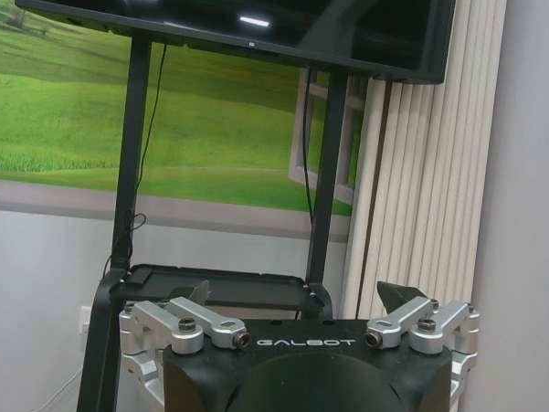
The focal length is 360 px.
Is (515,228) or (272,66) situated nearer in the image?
(515,228)

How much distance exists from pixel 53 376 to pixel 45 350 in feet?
0.27

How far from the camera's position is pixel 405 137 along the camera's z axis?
0.96 metres

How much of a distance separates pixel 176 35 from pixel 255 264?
649 millimetres

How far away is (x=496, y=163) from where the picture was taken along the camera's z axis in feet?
3.28

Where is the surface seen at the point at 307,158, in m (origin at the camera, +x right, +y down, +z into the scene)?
(0.099, -0.143, 1.075)

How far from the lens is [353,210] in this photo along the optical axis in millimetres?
1009

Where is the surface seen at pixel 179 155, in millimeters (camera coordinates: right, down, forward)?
(-273, -145, 1030)

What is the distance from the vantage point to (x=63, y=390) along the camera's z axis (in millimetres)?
1040

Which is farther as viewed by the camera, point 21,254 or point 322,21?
point 21,254

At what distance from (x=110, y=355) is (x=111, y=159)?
52.4cm

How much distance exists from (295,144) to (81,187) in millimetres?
624

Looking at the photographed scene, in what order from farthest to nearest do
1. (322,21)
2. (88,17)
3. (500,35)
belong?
(500,35)
(322,21)
(88,17)

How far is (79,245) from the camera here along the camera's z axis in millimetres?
1015

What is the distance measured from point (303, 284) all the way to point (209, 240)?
304 millimetres

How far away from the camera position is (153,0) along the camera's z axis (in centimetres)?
75.3

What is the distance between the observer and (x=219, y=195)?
1.05 metres

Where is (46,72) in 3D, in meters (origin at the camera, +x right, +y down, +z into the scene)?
(-0.624, -0.365, 0.970)

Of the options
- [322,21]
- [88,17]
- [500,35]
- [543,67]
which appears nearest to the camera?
[88,17]

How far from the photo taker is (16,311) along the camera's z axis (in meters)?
1.01

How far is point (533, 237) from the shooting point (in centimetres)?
86.9

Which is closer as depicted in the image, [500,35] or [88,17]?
[88,17]

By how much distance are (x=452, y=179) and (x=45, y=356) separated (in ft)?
4.15
